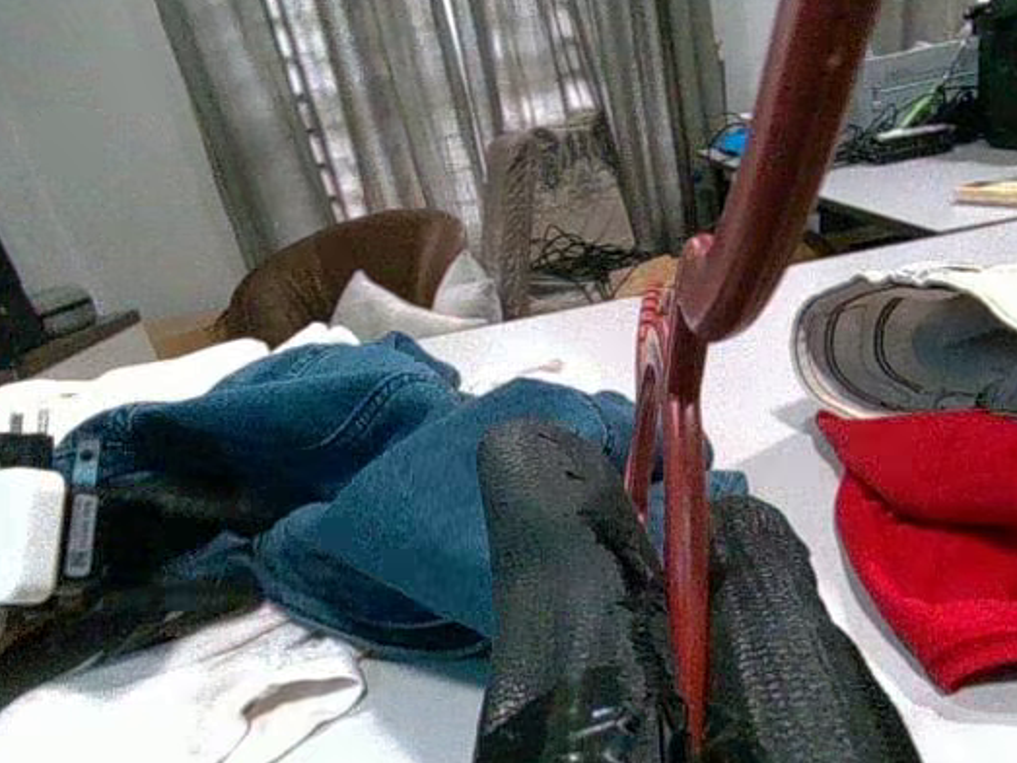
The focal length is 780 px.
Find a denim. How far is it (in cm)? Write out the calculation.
Location: (356, 436)
Opposite edges: (296, 617), (372, 343)
Size in pixels = √((372 - 296)² + (617 - 343)²) = 284 px
Real size ≈ 13.2 cm
Distance = focal length × real size / size in pixels = 780 × 13.2 / 284 = 36.3 cm
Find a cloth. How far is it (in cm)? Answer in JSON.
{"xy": [109, 758], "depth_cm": 31.0}
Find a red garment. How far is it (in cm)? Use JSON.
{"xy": [1000, 551], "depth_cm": 32.6}
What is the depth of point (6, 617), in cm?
34.5
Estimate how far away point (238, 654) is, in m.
0.359
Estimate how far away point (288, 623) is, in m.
0.371
